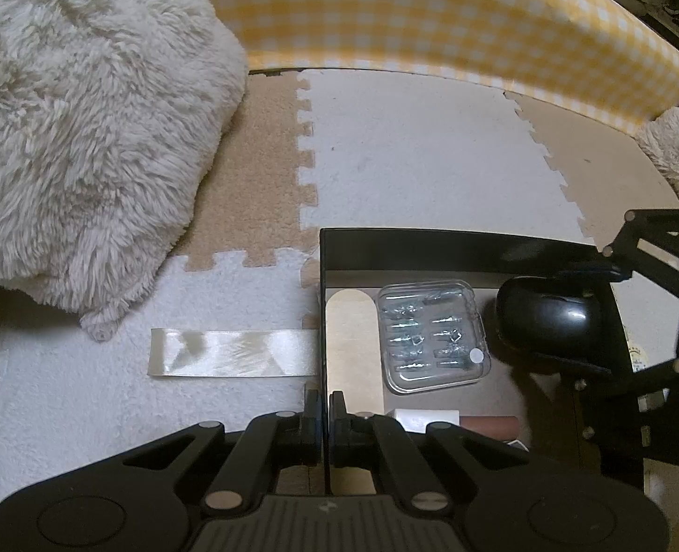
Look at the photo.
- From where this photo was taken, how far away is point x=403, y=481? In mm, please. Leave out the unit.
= 61
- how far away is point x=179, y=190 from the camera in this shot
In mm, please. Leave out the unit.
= 224
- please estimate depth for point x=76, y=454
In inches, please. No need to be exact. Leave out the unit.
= 7
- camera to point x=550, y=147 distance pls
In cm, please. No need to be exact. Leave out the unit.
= 37
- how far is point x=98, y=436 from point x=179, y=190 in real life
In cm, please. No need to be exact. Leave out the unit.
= 18
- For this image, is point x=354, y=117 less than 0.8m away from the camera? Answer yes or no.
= yes
